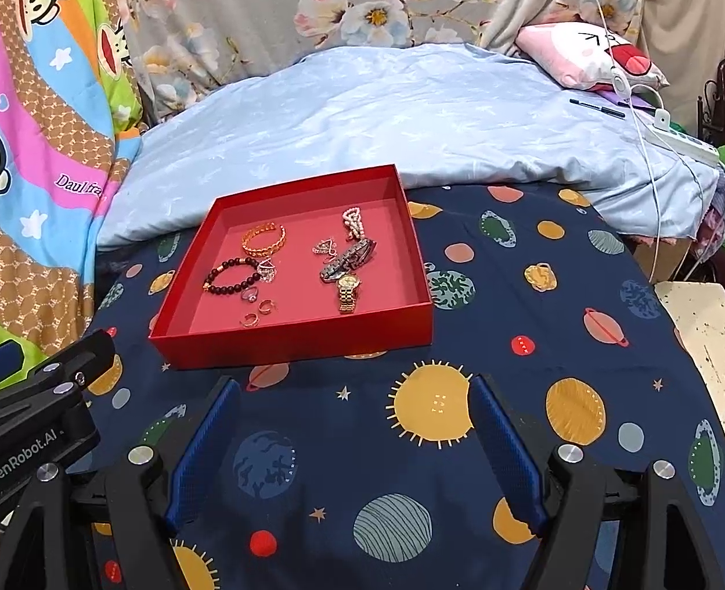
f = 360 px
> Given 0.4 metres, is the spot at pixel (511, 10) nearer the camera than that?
No
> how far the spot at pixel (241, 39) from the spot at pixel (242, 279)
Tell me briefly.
0.98 metres or so.
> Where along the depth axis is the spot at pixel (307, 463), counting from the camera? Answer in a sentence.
It's roughly 0.23 metres from the lens.
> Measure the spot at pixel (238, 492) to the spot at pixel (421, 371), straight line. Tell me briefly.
~0.17 metres
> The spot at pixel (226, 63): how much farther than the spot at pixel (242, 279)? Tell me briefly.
Estimated 0.57 metres.
